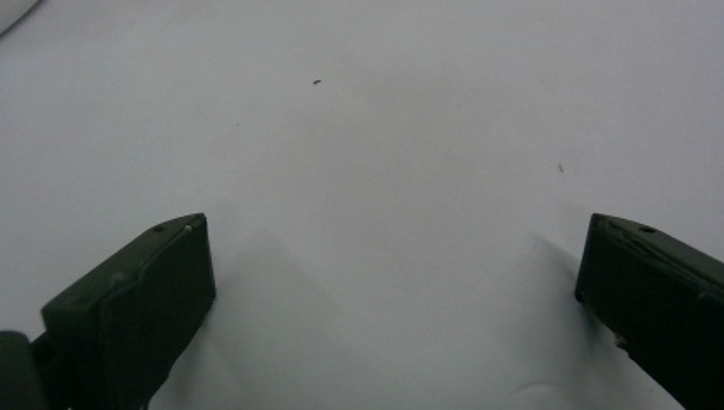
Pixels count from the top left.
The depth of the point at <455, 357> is 8.8 centimeters.
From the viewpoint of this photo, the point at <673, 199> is 10.7 centimeters away.
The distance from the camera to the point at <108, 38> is 13.8 centimeters.
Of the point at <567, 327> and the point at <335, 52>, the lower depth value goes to the point at <567, 327>.
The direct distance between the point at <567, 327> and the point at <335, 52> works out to 11.3 centimeters.
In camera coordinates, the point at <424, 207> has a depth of 10.6 centimeters.
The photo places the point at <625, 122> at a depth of 12.0 centimeters.
